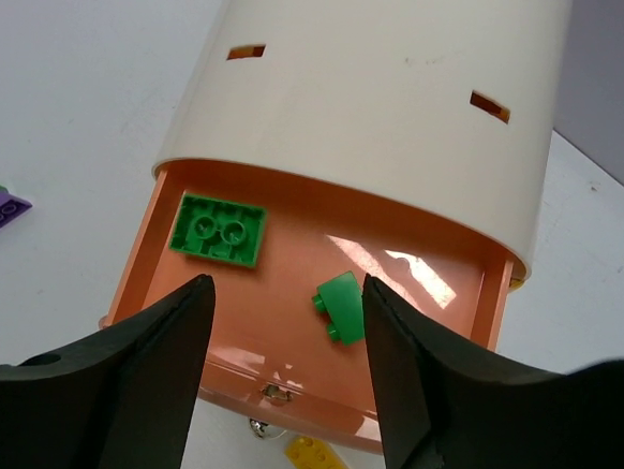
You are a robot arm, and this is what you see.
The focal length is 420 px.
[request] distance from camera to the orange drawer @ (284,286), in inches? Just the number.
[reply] 9.1
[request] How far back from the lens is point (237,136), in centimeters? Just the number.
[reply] 17.7
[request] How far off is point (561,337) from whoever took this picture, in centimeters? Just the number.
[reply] 38.9
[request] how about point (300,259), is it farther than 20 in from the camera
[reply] No.
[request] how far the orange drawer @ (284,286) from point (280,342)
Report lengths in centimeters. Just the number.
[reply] 3.1
